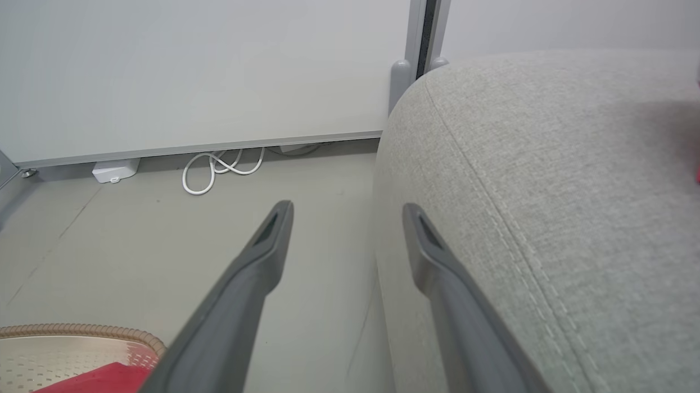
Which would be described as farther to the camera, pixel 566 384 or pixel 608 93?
pixel 608 93

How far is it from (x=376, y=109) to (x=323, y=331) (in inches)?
18.37

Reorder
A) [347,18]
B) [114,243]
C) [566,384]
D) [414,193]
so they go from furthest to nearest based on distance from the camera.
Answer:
[114,243]
[347,18]
[414,193]
[566,384]

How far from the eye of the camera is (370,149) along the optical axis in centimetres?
74.6

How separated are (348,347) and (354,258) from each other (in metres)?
0.152

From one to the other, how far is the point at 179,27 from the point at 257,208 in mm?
365

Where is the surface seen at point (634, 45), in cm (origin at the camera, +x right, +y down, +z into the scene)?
(62.4, -33.1, 55.8)

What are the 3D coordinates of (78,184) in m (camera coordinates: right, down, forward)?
(-0.698, -0.030, 0.678)

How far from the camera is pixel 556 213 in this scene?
126 mm

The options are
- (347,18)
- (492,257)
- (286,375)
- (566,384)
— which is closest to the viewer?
(566,384)

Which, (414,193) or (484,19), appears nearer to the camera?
(414,193)

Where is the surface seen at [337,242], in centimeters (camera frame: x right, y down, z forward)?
(-2.4, 9.0, 53.6)

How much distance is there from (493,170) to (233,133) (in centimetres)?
60.5

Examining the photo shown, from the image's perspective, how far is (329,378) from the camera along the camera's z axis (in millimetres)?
377

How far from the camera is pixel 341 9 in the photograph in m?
0.480

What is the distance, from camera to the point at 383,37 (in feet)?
1.702

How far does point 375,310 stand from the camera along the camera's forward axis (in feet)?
1.449

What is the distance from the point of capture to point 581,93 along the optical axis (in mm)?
182

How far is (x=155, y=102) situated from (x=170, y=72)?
0.081 m

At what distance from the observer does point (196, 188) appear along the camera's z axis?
2.145 feet

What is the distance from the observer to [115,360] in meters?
0.320

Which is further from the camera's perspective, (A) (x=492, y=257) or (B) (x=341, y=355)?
(B) (x=341, y=355)

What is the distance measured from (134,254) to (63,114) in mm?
345
